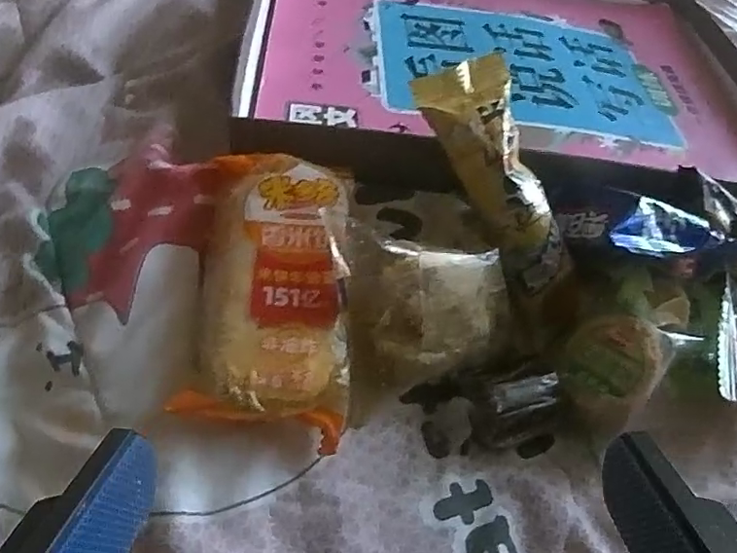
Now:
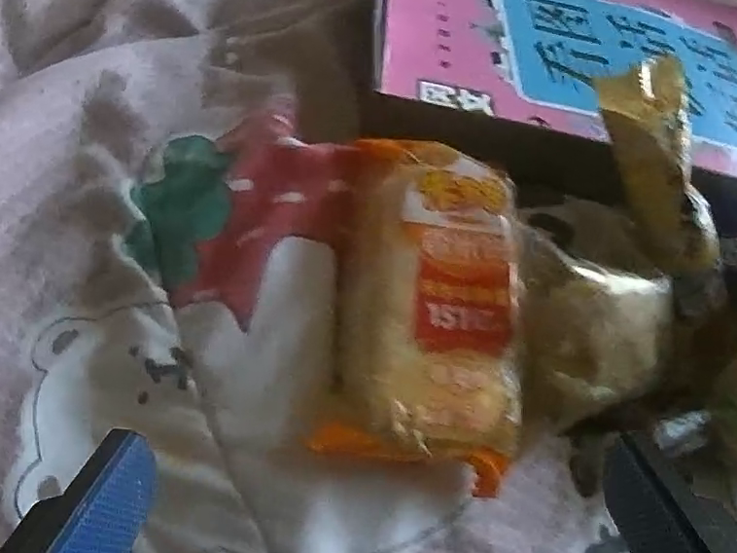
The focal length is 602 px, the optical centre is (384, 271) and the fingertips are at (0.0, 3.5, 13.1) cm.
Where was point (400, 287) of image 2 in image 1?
[240, 275]
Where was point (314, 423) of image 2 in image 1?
[173, 392]
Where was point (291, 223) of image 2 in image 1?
[162, 232]
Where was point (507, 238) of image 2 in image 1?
[330, 227]
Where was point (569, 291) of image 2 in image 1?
[393, 269]
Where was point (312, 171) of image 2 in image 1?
[180, 188]
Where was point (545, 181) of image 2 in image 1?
[396, 180]
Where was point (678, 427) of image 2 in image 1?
[520, 389]
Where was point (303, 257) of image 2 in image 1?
[172, 260]
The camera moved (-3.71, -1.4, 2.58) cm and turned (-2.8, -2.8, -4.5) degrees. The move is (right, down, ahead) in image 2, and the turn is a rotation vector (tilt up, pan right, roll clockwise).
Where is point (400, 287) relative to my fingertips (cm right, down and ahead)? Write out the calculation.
Match in image 1: (240, 275)
Lens distortion: small
Without the rotation = (240, 275) rotated by (2.8, 2.8, 4.5) degrees = (272, 236)
Disparity in x = 272 - 400 = -128 px
Pixels from centre = 272 - 384 = -112 px
Depth = (focal length × move right - pixels from centre × move ahead) / disparity = (602 × (-3.71) - (-112) × 2.58) / (-128) = (-2233.42 - (-288.96)) / (-128) = -1944.46 / (-128) = 15.2 cm
Right of the camera = (x - centre x) × depth / focal length = (400 - 384) × 15.2 / 602 = 0.4 cm
Down from the camera = (y - centre y) × depth / focal length = (287 - 271) × 15.2 / 602 = 0.4 cm
Offset = (right, down, depth) - fingertips = (0.4, 0.4, 15.2) - (0.0, 3.5, 13.1) = (0.4, -3.1, 2.1) cm
Between the fingers? no
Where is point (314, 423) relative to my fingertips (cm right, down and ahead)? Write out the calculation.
Match in image 1: (173, 392)
Lens distortion: too large to triangulate
Depth by eye ≈ 14.4 cm
Right of the camera = (x - centre x) × depth / focal length = (314 - 384) × 14.4 / 602 = -1.7 cm
Down from the camera = (y - centre y) × depth / focal length = (423 - 271) × 14.4 / 602 = 3.6 cm
Offset = (right, down, depth) - fingertips = (-1.7, 3.6, 14.4) - (0.0, 3.5, 13.1) = (-1.7, 0.1, 1.3) cm
Between the fingers? maybe
